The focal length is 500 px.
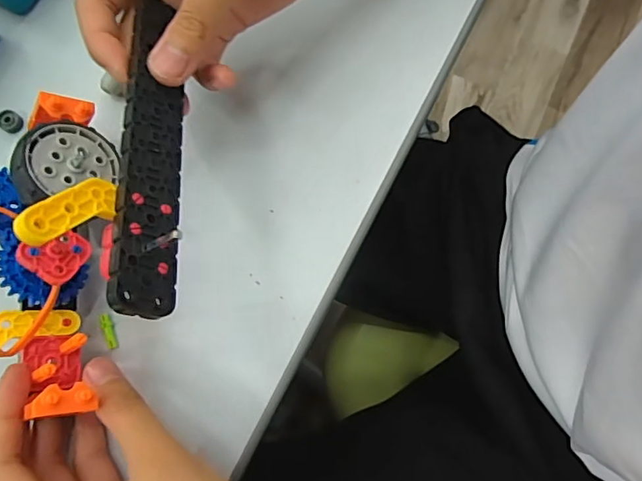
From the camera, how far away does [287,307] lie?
271 millimetres

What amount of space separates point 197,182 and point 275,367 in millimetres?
113

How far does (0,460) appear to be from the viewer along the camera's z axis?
0.20 meters

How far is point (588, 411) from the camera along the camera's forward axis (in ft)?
0.99

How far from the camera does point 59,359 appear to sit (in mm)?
242

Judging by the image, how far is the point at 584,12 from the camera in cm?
102.3

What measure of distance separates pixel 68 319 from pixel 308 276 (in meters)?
0.12

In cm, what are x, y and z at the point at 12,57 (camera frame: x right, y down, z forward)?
(-18.4, -10.9, 30.0)

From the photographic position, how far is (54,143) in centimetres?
24.1

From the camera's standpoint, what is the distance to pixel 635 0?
1038 millimetres

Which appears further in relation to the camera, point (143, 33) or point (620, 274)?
point (620, 274)

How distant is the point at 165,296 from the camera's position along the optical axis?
0.626ft

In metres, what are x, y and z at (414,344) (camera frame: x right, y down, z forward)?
(0.102, 0.114, 0.550)

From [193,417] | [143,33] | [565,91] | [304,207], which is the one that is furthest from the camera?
[565,91]

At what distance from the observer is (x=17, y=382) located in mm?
223

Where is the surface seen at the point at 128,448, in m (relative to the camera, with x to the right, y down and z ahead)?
(-0.079, 0.085, 0.204)

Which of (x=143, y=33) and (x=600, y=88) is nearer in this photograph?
(x=143, y=33)

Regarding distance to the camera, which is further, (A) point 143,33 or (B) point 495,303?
(B) point 495,303

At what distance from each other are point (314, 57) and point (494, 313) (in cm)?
25.8

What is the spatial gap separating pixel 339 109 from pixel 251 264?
102 millimetres

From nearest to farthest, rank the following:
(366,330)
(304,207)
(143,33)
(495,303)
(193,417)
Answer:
(143,33)
(193,417)
(304,207)
(495,303)
(366,330)

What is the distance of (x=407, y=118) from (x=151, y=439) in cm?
21.0

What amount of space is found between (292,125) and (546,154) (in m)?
0.17
